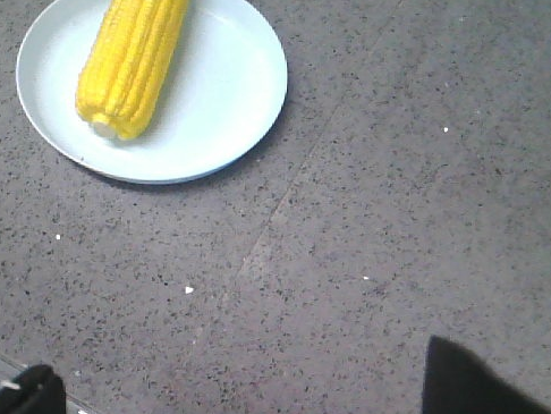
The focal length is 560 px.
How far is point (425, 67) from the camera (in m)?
0.435
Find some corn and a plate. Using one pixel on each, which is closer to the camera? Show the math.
Corn: at (126, 66), depth: about 34.7 cm
Plate: at (225, 86), depth: about 40.7 cm
Depths: 34.7 < 40.7
Answer: corn
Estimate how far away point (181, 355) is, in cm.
32.3
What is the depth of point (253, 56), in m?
0.416
